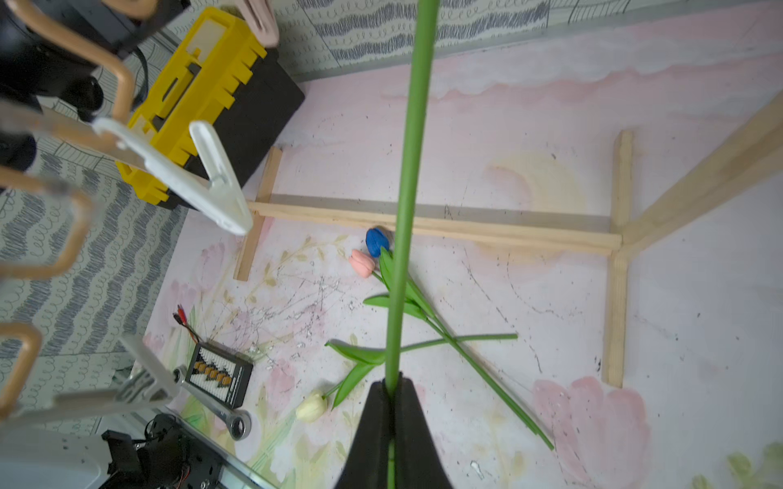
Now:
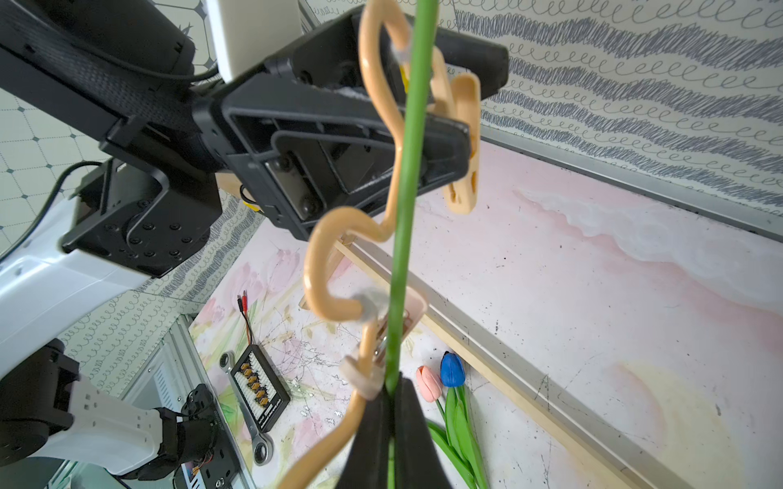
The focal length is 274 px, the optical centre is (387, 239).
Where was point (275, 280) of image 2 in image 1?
[207, 277]
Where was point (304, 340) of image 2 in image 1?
[250, 309]
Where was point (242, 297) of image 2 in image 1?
[178, 312]
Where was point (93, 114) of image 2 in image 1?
moved
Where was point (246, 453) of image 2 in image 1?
[224, 442]
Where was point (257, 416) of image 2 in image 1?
[223, 397]
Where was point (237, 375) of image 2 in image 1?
[193, 377]
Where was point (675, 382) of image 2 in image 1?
[524, 155]
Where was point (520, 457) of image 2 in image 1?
[449, 273]
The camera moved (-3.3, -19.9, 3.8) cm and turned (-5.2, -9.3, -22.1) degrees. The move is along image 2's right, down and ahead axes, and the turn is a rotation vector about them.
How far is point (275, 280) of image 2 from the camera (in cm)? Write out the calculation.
Same point in image 1: (207, 277)
Lens distortion: small
With the camera's turn undone = (207, 277) rotated by (5.2, 9.3, 22.1) degrees = (267, 194)
Disparity in y = 194 - 280 = -86 px
Pixels from centre = 194 - 239 = -45 px
Depth = (focal length * move down - pixels from centre * move ahead) / disparity = (274 * (-19.9) - (-45) * 3.8) / (-86) = (-5452.6 - (-171)) / (-86) = -5281.6 / (-86) = 61.4 cm
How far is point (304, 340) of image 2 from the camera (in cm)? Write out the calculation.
Same point in image 1: (250, 309)
Lens distortion: small
With the camera's turn undone = (250, 309) rotated by (5.2, 9.3, 22.1) degrees = (292, 236)
Disparity in y = 236 - 340 = -104 px
Pixels from centre = 236 - 239 = -3 px
Depth = (focal length * move down - pixels from centre * move ahead) / disparity = (274 * (-19.9) - (-3) * 3.8) / (-104) = (-5452.6 - (-11.4)) / (-104) = -5441.2 / (-104) = 52.3 cm
